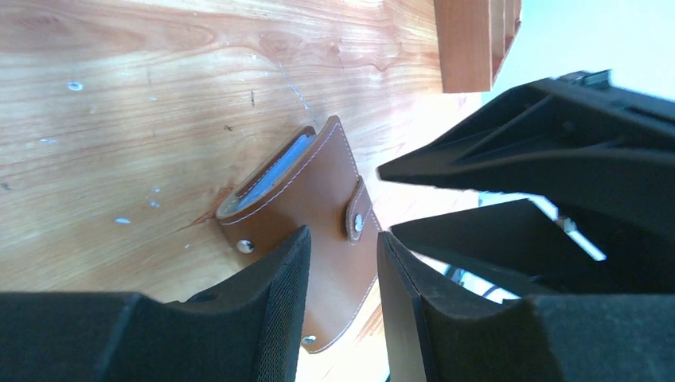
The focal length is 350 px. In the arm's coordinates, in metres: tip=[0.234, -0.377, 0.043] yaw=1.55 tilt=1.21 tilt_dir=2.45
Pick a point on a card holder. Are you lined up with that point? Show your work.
Card holder: at (317, 198)
Spot straight below the gripper: (313, 233)
Offset right in the image ≈ 0.001 m
Offset up in the image ≈ 0.016 m
Image right, in the arm's axes = (cos(yaw), sin(yaw)) = (cos(1.55), sin(1.55)) = (0.021, 1.000)
Image up, in the arm's axes = (-sin(yaw), cos(yaw)) = (-1.000, 0.021)
Move = offset right × image right + offset up × image up = 0.001 × (0.021, 1.000) + 0.016 × (-1.000, 0.021) = (-0.016, 0.001) m
Target = tip + move = (0.234, -0.377) + (-0.016, 0.001) = (0.218, -0.376) m
Distance to move = √((-0.016)² + 0.001²) = 0.016 m
Lined up (within 0.02 m)? 0.016 < 0.02, so yes
